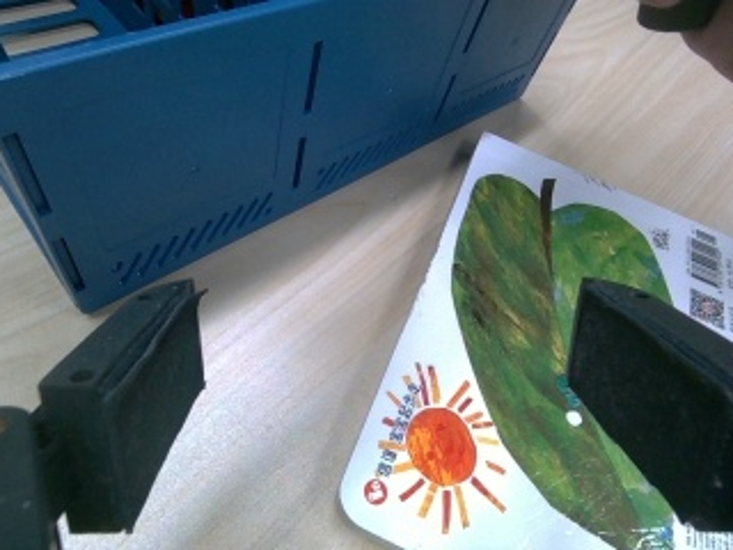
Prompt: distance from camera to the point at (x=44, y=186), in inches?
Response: 4.4 in.

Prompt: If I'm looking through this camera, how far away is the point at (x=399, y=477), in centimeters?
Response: 14.7 cm.

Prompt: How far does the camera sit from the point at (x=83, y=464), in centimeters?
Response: 6.2 cm.

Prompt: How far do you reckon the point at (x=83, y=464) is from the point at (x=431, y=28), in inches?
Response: 6.7 in.

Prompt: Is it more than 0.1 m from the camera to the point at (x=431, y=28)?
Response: Yes.

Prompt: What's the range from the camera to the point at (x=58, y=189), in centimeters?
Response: 11.6 cm.

